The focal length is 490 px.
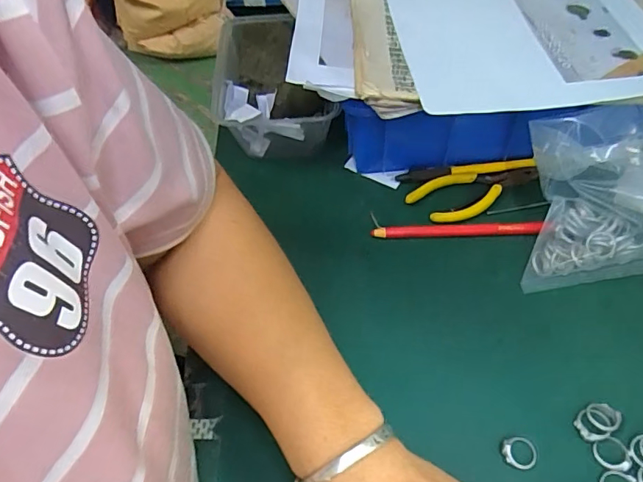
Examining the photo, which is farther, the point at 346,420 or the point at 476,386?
the point at 476,386

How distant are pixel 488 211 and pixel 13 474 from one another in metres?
0.363

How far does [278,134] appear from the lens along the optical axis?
44.3cm

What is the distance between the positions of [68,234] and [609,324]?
0.352 metres

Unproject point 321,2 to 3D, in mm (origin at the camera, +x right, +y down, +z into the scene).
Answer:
(1, -219, 451)

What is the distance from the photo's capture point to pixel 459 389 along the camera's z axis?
330 mm

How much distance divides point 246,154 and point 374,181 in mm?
125

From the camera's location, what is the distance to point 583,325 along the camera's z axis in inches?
13.87

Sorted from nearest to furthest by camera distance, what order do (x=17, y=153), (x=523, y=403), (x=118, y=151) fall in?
(x=17, y=153), (x=118, y=151), (x=523, y=403)

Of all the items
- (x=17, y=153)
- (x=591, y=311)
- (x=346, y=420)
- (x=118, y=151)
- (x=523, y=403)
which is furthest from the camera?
(x=591, y=311)

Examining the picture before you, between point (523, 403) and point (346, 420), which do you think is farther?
point (523, 403)

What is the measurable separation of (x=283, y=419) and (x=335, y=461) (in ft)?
0.105

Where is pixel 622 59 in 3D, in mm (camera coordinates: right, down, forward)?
(232, -140, 371)

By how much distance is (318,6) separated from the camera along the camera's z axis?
0.448 meters

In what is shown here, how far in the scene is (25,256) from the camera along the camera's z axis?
6.53 inches

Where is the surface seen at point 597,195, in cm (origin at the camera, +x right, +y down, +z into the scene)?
(19.3, -3.2, 33.5)

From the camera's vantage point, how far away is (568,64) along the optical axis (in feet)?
1.217

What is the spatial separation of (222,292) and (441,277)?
0.184 m

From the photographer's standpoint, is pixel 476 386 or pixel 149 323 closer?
pixel 149 323

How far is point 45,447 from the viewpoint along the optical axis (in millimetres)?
171

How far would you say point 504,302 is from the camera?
366mm

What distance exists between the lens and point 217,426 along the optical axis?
32.1 cm
